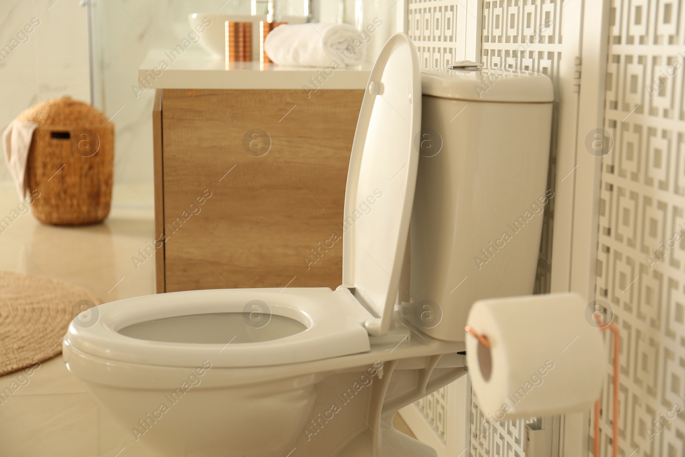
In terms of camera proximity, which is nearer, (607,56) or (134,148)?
(607,56)

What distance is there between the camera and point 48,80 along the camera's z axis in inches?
138

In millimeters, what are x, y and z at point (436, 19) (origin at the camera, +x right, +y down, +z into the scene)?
(194, -435, 1410)

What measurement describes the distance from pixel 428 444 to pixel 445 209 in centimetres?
69

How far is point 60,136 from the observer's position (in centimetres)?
285

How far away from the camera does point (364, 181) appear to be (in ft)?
3.76

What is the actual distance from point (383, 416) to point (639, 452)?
17.3 inches

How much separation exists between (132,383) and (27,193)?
2306mm

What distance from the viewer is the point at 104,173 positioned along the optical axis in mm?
2910

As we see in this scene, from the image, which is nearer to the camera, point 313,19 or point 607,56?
point 607,56

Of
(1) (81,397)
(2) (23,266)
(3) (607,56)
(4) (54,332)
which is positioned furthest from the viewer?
(2) (23,266)

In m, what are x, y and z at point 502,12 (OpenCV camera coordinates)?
(0.25, -0.34, 1.08)

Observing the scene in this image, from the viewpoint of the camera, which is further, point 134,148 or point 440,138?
point 134,148

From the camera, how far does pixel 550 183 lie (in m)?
0.97

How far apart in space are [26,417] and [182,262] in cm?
48

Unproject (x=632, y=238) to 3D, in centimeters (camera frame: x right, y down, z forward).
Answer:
(33, 1, 78)

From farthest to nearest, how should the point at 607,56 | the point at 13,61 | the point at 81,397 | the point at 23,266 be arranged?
the point at 13,61 → the point at 23,266 → the point at 81,397 → the point at 607,56

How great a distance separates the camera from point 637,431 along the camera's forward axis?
777 millimetres

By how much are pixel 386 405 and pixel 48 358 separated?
1.08 m

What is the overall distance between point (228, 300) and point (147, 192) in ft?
8.17

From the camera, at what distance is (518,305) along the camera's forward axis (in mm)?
609

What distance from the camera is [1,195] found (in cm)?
340

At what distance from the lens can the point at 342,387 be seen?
103 centimetres
